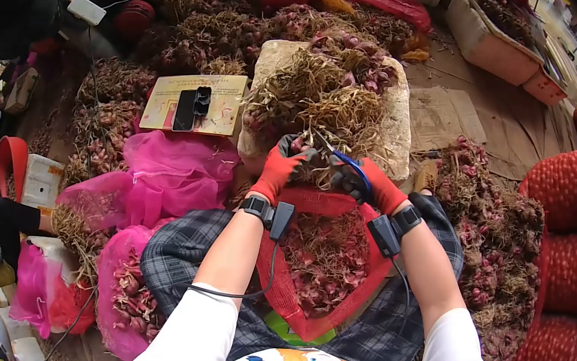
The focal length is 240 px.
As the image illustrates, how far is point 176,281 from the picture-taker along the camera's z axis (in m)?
0.373

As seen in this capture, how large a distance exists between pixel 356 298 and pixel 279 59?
660 millimetres

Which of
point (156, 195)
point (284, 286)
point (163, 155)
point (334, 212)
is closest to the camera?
point (284, 286)

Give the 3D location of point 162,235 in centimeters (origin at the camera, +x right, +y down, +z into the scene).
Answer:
(-26.3, 11.4, 43.2)

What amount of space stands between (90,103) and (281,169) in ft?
3.294

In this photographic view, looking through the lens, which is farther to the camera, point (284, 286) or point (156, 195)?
point (156, 195)

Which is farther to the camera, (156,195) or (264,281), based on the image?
(156,195)

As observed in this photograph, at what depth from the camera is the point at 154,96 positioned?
2.527ft

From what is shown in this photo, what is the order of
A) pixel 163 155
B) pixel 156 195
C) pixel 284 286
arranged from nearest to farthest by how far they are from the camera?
pixel 284 286
pixel 156 195
pixel 163 155

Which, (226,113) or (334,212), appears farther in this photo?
(226,113)

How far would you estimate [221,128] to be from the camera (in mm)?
712

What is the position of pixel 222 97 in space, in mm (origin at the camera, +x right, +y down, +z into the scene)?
(-218, -285, 746)

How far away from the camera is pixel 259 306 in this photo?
0.723 meters

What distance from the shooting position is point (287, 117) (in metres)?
0.536

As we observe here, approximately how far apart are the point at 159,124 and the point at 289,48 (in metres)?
0.511

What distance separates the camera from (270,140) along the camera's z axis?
56.8 cm

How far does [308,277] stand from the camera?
52.1cm

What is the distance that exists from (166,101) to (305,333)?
2.825 ft

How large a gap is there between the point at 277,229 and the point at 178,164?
1.582 feet

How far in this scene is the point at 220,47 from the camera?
0.840 meters

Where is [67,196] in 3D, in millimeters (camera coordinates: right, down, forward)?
(-893, 48, 641)

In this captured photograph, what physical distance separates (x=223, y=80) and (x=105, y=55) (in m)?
0.794

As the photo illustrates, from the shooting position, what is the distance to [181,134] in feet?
2.381
